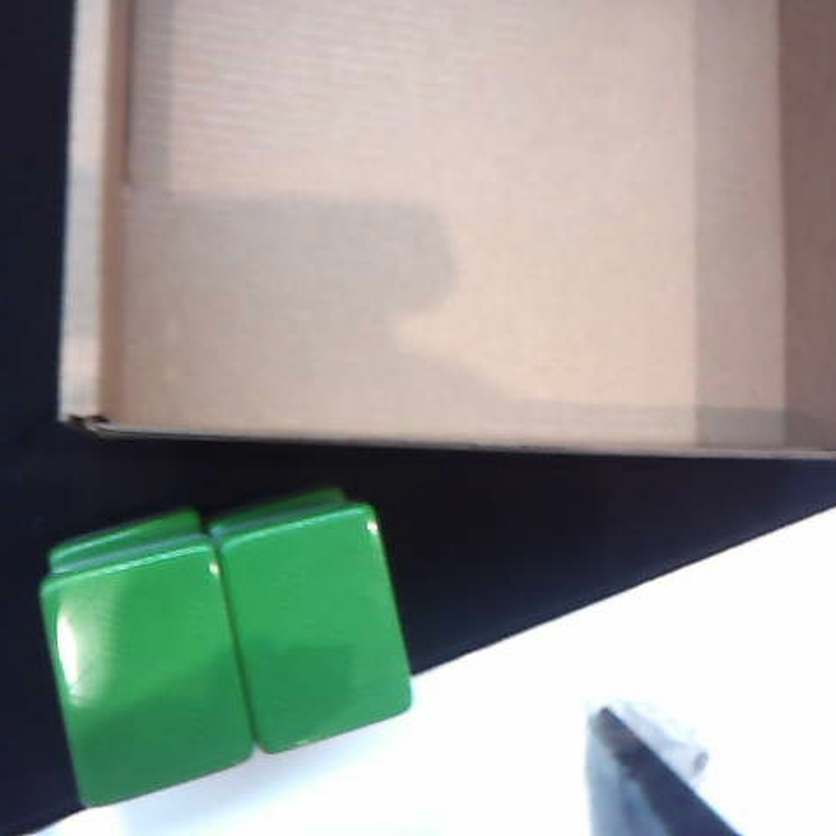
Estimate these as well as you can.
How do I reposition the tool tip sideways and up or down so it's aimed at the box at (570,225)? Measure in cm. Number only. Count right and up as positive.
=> [7.1, 1.9]
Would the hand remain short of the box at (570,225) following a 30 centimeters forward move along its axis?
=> nope
